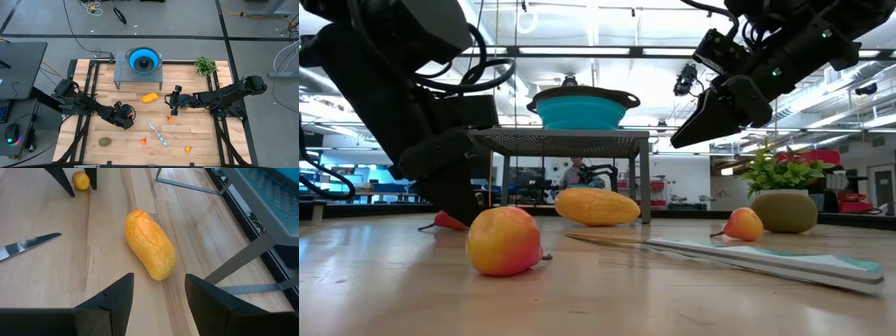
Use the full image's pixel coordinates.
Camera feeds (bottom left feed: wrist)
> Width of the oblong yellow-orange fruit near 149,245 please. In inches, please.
Around 2 inches, I'd say.
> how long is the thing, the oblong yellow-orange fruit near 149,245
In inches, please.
It's 4 inches long.
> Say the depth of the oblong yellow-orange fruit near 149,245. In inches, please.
It's about 8 inches away.
